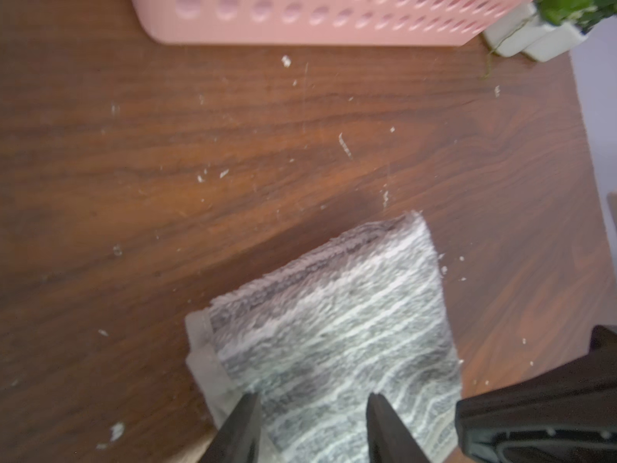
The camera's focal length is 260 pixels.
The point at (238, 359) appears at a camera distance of 9.3 centimetres.
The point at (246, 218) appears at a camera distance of 12.0 centimetres.
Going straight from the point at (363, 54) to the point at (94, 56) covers 13.9 centimetres.
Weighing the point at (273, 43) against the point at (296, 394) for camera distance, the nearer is the point at (296, 394).
